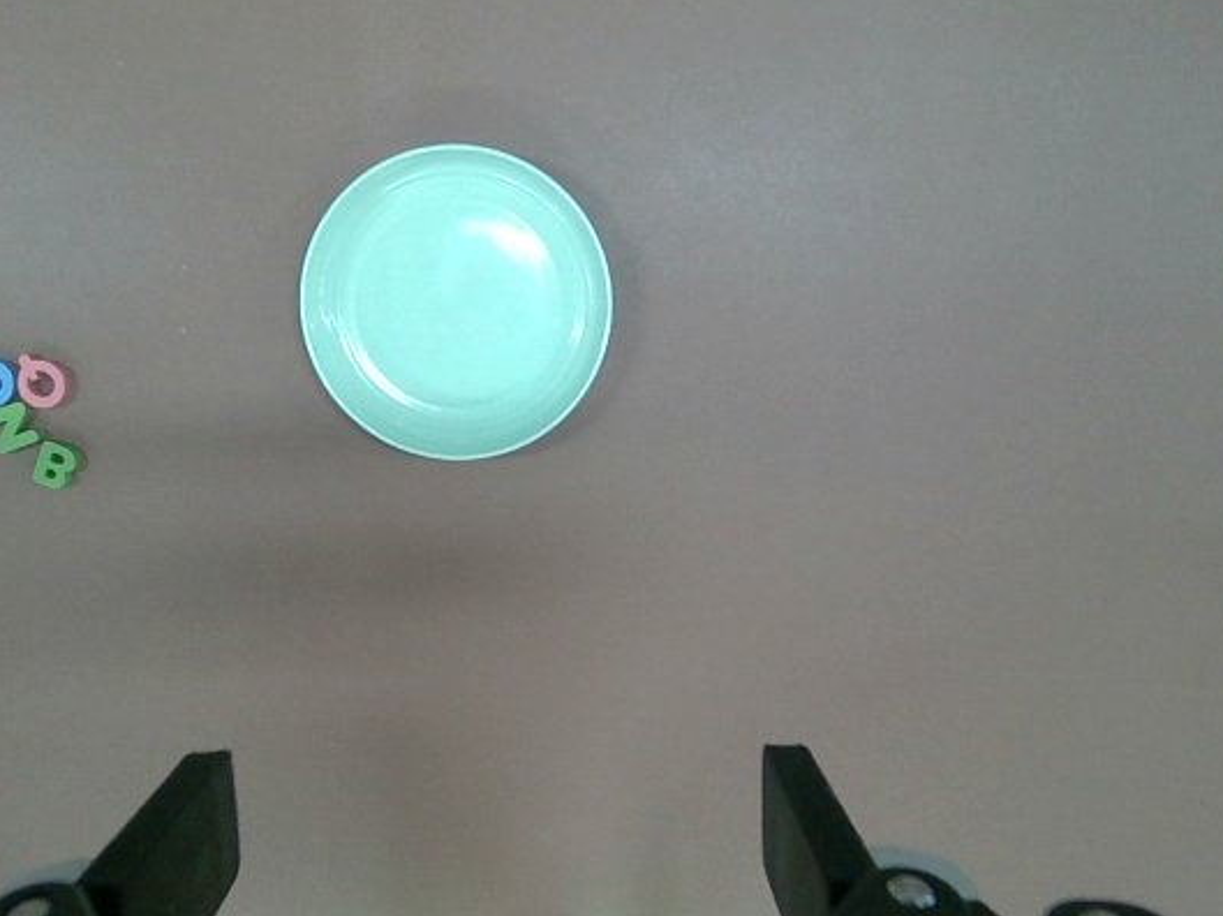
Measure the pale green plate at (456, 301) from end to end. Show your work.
Actual span ≈ 19.9 cm
Edge pixels: (456, 144), (456, 459)
Span in the image = 459 - 144 = 315 px
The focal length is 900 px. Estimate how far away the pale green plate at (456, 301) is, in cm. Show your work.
Depth = focal length × actual span / span in the image = 900 × 19.9 / 315 = 56.9 cm
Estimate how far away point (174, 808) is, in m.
0.128
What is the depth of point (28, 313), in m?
0.597
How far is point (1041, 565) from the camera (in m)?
0.616
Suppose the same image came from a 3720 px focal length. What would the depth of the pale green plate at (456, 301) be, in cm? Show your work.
Depth = focal length × actual span / span in the image = 3720 × 19.9 / 315 = 235.0 cm
